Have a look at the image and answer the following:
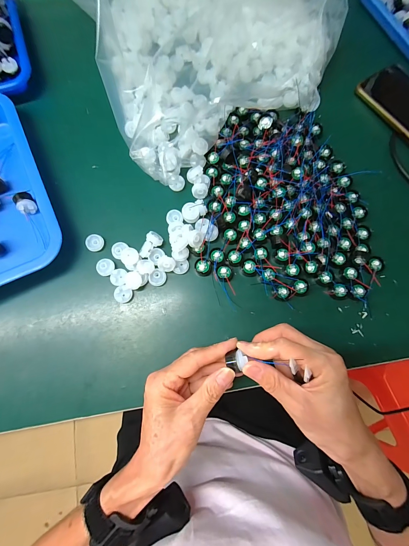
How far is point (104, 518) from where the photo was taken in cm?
21.3

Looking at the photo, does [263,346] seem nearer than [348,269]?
Yes

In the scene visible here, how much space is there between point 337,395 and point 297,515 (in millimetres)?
218

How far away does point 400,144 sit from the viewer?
35.5cm

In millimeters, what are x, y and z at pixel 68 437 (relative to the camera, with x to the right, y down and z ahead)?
(-516, 625, 948)

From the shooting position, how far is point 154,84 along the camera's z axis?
1.140 feet

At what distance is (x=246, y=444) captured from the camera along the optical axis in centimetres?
37.1

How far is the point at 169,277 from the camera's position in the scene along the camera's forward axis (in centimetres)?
31.0

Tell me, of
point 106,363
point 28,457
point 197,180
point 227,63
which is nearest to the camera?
point 106,363

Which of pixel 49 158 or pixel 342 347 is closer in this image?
pixel 342 347

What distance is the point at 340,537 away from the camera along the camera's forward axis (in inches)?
11.95

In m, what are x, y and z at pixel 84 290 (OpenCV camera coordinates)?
(-0.147, 0.022, 0.307)

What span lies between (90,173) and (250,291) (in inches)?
10.45

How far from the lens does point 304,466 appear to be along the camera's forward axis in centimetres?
26.2

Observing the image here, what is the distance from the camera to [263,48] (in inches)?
13.96

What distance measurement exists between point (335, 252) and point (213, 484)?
0.314 m

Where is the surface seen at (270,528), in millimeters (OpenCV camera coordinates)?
(60, 234, 229)

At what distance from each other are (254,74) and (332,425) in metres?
0.443

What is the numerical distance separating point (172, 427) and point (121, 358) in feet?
0.354

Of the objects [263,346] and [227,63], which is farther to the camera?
[227,63]

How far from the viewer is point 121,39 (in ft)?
1.194

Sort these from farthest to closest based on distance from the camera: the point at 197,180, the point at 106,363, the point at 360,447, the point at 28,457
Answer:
the point at 28,457 → the point at 197,180 → the point at 106,363 → the point at 360,447

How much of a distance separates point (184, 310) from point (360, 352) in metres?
0.212
